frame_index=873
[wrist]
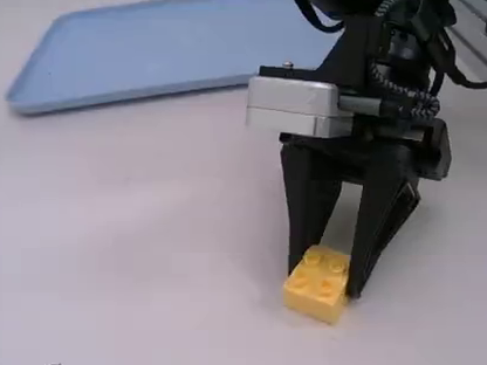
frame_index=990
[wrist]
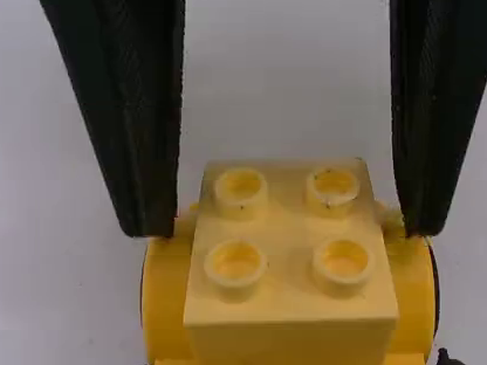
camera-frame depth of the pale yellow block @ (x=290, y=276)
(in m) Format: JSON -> {"result_m": 0.070}
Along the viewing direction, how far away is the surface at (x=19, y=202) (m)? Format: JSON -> {"result_m": 0.142}
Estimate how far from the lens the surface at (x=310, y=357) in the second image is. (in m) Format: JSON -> {"result_m": 0.073}
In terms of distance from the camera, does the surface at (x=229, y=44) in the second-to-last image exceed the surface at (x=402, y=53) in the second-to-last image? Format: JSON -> {"result": true}
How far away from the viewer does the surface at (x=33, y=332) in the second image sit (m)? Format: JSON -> {"result_m": 0.113}
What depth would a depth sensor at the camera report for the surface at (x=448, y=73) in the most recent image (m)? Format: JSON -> {"result_m": 0.062}
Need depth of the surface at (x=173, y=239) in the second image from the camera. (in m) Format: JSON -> {"result_m": 0.090}
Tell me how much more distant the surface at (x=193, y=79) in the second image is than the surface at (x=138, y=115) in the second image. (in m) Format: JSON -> {"result_m": 0.105}
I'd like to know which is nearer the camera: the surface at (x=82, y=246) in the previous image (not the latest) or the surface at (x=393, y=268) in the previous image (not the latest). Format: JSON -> {"result": "surface at (x=393, y=268) in the previous image (not the latest)"}
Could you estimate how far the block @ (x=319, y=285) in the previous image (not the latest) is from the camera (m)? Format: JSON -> {"result_m": 0.252}
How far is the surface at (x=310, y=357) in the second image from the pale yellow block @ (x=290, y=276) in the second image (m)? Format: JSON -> {"result_m": 0.015}
